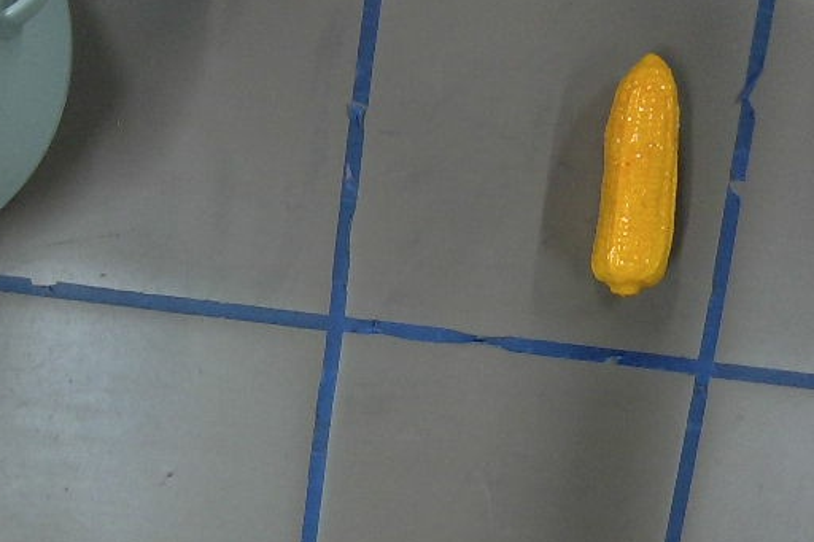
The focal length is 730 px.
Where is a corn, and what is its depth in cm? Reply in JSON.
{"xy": [641, 135], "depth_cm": 41.9}
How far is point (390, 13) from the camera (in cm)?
43.8
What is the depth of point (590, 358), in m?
0.467
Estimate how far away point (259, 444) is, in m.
0.470
